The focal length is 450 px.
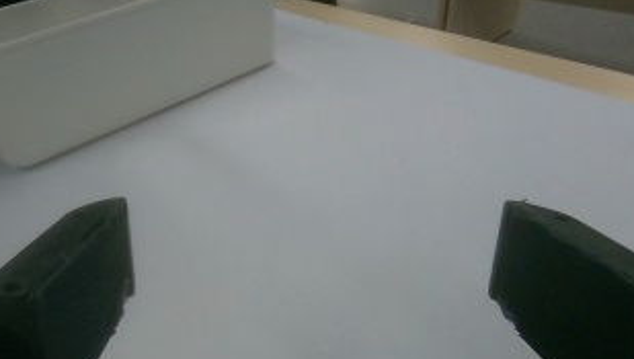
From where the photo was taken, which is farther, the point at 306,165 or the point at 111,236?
the point at 306,165

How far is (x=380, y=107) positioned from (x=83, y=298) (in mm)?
329

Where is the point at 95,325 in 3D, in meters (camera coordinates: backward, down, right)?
(-0.074, 0.026, -0.039)

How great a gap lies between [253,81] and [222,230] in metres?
0.199

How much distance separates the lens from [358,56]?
0.456m

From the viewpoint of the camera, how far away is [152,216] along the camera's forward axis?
278 mm

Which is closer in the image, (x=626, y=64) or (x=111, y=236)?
(x=111, y=236)

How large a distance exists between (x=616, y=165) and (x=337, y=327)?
8.56 inches

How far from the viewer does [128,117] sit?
0.358 metres

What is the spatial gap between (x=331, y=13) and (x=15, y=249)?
48.7cm

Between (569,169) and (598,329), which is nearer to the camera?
(598,329)

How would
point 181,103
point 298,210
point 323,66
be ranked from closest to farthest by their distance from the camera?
point 298,210
point 181,103
point 323,66

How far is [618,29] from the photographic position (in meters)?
2.197

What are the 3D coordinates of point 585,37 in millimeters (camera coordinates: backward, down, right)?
(-2159, -639, 1206)

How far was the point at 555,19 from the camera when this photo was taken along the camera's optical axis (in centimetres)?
231.7

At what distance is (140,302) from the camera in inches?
8.92

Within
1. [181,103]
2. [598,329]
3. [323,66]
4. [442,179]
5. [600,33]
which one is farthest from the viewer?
[600,33]

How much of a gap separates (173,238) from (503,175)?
213 millimetres

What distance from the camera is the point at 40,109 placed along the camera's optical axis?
0.305 m

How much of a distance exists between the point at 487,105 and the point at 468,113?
0.79 inches

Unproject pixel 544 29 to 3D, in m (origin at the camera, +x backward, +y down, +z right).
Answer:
(-2.270, -0.717, 1.082)

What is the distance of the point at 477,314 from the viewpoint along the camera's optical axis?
219 mm

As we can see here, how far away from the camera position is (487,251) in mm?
250
